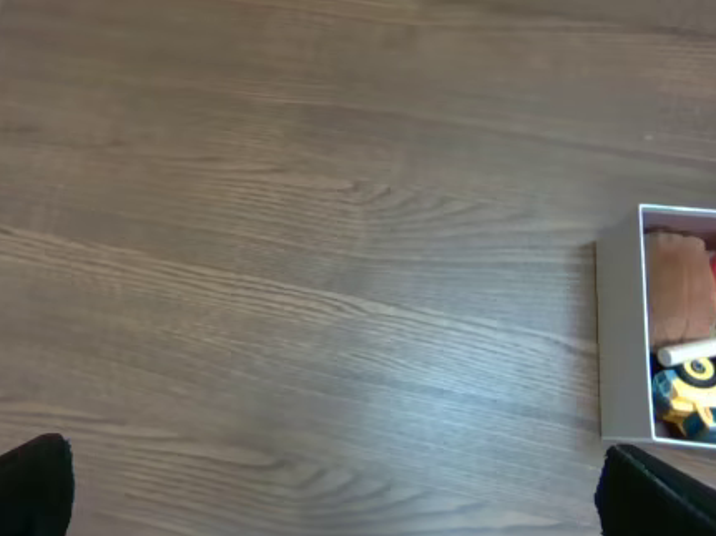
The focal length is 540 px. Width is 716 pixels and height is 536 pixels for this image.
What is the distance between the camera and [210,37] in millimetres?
627

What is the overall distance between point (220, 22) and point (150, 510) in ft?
1.751

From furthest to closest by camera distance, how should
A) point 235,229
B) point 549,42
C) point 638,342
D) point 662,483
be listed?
point 549,42 > point 235,229 > point 638,342 > point 662,483

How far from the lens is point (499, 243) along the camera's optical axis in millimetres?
549

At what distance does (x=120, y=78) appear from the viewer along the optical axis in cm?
61.2

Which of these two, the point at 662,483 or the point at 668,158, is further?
the point at 668,158

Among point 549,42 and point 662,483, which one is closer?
point 662,483

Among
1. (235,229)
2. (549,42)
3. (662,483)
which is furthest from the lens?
(549,42)

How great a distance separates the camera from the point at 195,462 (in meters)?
0.487

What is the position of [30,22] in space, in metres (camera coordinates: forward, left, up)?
(0.637, 0.397, 0.298)

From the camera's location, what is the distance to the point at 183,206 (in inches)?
22.18

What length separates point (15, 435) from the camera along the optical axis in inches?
19.46

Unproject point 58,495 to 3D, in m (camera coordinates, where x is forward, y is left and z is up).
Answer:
(0.089, 0.051, -0.039)

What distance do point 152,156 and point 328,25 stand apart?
0.833ft

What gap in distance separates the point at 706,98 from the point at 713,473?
15.40 inches

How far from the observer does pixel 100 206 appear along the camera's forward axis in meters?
0.564

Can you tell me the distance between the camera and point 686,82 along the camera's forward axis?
1.981 ft

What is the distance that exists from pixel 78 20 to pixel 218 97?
21.1 cm

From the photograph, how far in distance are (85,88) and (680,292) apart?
64.0 centimetres

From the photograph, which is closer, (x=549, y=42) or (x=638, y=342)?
(x=638, y=342)

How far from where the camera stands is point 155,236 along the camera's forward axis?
0.553 m

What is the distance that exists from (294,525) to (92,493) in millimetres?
188

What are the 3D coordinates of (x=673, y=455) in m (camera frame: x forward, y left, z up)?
(0.489, -0.284, -0.169)
